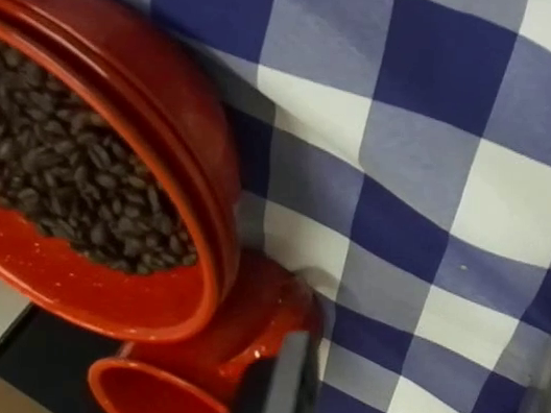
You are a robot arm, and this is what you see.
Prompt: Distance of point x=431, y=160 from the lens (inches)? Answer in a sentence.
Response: That's 10.8 inches.

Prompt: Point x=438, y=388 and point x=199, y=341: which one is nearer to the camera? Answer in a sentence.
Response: Point x=199, y=341 is closer to the camera.

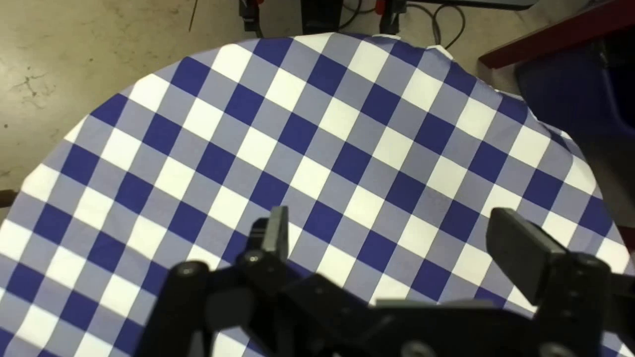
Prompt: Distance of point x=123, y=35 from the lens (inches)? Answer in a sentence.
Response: That's 47.9 inches.

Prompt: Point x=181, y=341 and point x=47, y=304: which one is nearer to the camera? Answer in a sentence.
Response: Point x=181, y=341 is closer to the camera.

